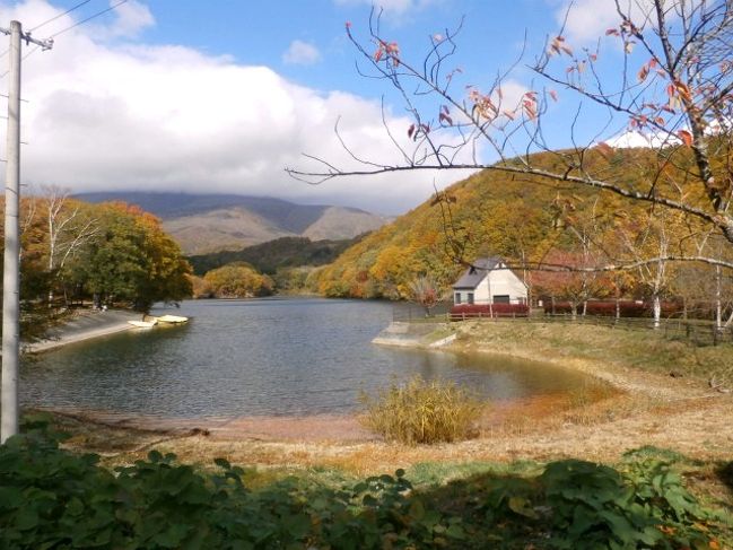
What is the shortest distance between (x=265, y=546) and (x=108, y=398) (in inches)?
850

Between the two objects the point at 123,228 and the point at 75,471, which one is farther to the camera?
the point at 123,228

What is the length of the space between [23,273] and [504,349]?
91.0 feet

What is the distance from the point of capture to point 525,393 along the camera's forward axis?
23.0 meters

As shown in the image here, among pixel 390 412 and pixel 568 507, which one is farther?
pixel 390 412

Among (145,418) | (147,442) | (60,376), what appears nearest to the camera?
(147,442)

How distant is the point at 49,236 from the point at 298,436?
44489 millimetres

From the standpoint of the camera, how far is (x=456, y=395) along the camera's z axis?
14216mm

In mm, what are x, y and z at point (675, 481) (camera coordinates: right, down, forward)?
(2351, 1570, 4462)

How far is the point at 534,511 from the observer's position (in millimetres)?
4811

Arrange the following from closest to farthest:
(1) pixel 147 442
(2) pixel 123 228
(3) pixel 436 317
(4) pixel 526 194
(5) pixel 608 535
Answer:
(5) pixel 608 535 < (4) pixel 526 194 < (1) pixel 147 442 < (3) pixel 436 317 < (2) pixel 123 228

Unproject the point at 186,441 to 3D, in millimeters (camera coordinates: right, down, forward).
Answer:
(-4174, 3861, 13668)

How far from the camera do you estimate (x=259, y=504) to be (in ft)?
13.5

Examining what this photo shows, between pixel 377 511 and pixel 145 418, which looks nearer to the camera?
pixel 377 511

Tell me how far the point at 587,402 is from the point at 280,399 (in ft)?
36.5

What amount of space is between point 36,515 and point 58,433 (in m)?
1.65

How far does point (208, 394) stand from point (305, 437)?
9.36m

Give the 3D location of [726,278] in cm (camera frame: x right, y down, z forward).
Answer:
(1649, 16, 2689)

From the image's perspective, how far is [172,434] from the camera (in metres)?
15.1

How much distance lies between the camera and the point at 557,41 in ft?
13.4

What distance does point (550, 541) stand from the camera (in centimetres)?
400

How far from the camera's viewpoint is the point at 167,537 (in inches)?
128

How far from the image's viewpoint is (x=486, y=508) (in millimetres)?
5069
